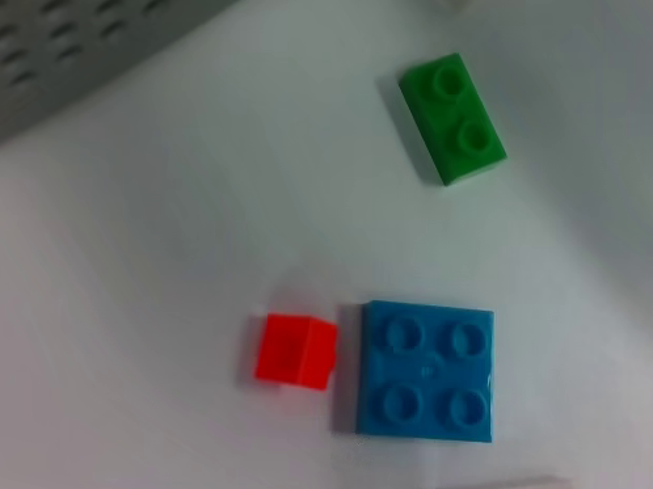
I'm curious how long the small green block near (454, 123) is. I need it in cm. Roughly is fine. 3 cm.
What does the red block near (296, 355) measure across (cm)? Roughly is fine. 2 cm.
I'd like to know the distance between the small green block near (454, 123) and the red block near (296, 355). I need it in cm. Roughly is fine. 7 cm.
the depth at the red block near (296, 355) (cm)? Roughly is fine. 18 cm.
